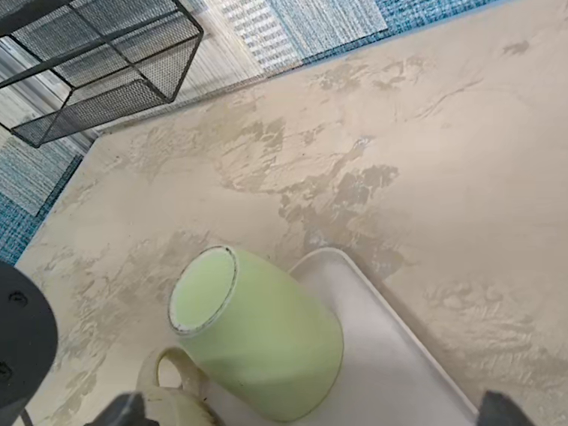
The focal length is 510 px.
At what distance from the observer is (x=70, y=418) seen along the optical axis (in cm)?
51.9

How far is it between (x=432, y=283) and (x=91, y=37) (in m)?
0.600

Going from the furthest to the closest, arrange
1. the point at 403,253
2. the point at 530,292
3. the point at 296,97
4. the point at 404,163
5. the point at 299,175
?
the point at 296,97 → the point at 299,175 → the point at 404,163 → the point at 403,253 → the point at 530,292

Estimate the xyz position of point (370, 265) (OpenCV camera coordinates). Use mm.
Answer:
(68, 36, 398)

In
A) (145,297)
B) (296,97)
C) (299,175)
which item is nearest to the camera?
(299,175)

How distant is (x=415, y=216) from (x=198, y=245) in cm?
24.8

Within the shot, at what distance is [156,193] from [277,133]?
0.624 ft

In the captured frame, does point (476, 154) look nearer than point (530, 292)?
No

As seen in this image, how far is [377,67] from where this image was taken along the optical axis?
0.533 metres

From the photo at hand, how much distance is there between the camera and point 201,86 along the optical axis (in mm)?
769

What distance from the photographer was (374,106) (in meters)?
0.500

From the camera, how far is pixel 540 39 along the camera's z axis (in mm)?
414

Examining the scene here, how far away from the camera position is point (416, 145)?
1.433ft

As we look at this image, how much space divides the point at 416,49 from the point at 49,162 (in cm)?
70.9

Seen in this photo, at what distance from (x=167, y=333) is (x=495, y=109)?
0.351 m

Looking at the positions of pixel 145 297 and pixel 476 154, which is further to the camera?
pixel 145 297

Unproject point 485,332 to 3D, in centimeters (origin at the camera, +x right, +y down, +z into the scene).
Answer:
(12.5, 6.7, 31.9)

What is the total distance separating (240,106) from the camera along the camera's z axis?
669 mm

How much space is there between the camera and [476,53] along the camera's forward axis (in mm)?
453

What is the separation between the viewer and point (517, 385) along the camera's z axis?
0.293 m

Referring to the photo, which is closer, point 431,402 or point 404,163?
point 431,402

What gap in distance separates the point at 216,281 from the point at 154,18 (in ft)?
1.451

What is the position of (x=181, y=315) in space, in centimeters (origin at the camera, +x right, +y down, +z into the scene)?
(-6.2, 5.6, 32.7)
